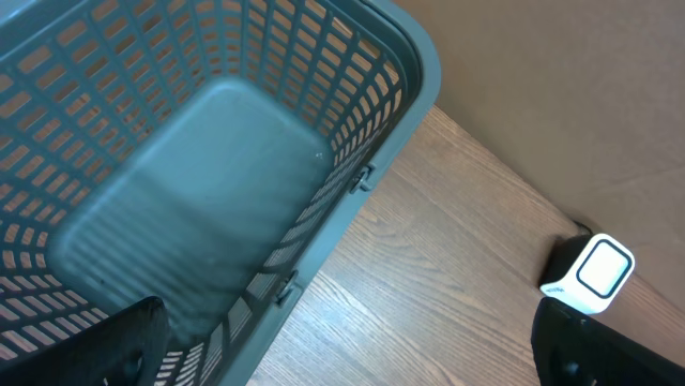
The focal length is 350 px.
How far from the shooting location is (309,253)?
0.256 meters

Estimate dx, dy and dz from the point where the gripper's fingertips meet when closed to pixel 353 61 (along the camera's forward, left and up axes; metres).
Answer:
(0.294, -0.011, 0.183)

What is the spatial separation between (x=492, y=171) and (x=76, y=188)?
0.653 metres

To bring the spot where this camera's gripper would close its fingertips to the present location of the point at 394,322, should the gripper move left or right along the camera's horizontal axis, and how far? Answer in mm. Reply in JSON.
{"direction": "right", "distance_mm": 78}

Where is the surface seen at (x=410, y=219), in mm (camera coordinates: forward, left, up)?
(589, -112, -41)

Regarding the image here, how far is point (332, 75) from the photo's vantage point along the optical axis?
0.446 m

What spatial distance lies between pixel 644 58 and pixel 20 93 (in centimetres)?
65.3

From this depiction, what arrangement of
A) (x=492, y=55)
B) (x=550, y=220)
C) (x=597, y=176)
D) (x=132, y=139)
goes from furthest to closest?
(x=550, y=220) > (x=597, y=176) > (x=492, y=55) > (x=132, y=139)

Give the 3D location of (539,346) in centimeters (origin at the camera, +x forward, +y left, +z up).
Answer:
(8.6, -4.9, -3.8)

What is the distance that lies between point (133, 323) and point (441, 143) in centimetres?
62.6

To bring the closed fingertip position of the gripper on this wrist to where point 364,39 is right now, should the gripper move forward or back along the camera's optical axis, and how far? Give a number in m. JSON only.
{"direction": "forward", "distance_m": 0.266}

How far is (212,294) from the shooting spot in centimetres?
46.2

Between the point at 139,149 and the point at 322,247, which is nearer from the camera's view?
the point at 322,247

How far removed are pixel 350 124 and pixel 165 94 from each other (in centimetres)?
24.9

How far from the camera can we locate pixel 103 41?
0.325 meters

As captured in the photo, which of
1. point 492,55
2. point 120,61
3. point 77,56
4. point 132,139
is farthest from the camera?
point 492,55

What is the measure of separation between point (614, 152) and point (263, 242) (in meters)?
0.544

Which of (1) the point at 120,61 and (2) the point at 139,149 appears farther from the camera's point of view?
(2) the point at 139,149

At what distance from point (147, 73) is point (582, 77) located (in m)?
0.565

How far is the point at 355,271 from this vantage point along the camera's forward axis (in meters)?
0.543

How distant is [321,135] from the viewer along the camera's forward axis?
54.6 cm

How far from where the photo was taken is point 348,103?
1.459ft

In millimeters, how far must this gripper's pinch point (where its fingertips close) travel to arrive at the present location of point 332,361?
454

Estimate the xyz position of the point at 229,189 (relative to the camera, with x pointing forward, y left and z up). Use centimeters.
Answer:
(50.4, 16.6, 0.8)

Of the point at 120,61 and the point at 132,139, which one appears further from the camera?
the point at 132,139

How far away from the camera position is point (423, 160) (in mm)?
626

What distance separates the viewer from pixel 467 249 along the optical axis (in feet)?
1.970
